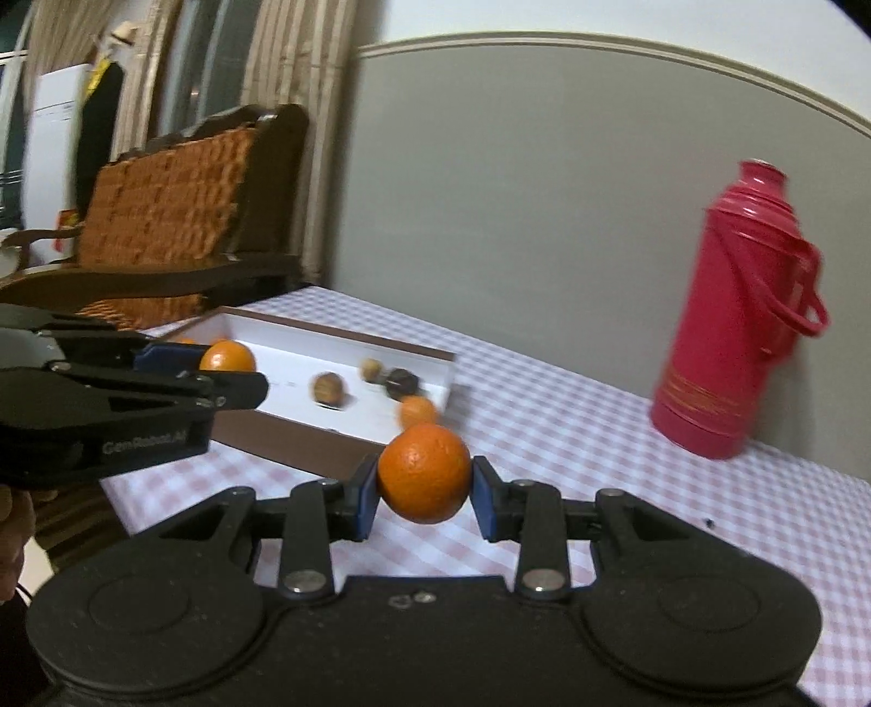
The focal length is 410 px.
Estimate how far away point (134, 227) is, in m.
0.97
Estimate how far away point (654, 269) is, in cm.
52.8
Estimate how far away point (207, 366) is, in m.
0.18
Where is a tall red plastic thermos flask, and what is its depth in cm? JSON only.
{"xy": [754, 335], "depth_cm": 34.7}
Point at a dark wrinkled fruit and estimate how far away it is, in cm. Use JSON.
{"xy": [400, 384], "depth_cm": 43.6}
